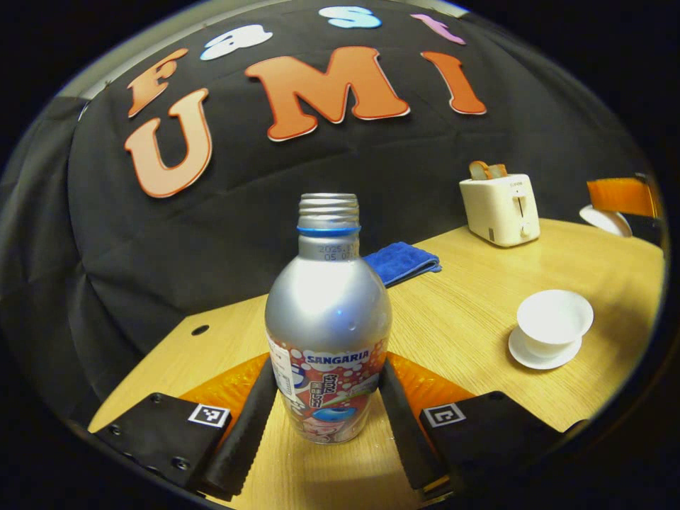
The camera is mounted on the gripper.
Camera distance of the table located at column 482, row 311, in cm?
25.1 centimeters

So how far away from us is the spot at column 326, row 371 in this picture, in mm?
84 millimeters

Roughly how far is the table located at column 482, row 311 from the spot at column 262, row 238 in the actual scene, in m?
0.488 meters

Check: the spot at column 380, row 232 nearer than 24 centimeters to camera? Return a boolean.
False

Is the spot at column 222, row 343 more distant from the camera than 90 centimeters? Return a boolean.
False

